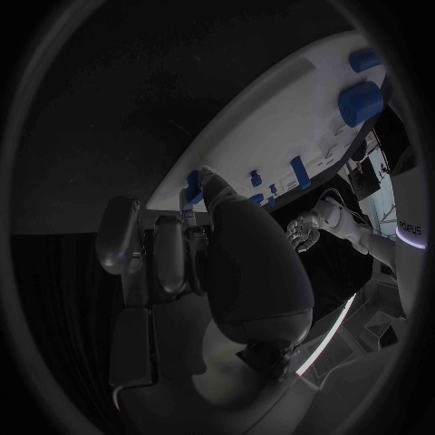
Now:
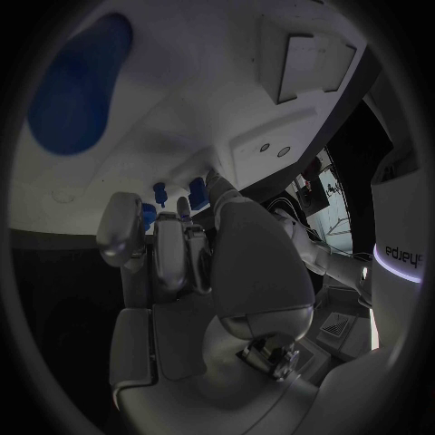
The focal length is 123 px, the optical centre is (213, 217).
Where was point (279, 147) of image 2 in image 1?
[326, 160]
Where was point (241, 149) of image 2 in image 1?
[309, 167]
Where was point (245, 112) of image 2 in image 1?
[312, 155]
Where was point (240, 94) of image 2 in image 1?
[312, 152]
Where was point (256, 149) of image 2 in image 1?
[315, 165]
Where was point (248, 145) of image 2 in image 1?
[312, 165]
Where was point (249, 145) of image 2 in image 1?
[312, 165]
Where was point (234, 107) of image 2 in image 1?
[309, 155]
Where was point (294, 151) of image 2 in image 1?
[336, 157]
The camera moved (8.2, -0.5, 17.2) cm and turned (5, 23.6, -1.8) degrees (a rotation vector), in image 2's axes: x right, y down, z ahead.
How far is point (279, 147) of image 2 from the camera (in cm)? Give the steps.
In image 1: (326, 160)
Lens distortion: too large to triangulate
Depth by eye: about 13.9 cm
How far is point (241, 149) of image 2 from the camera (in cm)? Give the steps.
In image 1: (309, 167)
Lens distortion: too large to triangulate
Depth by eye: about 12.0 cm
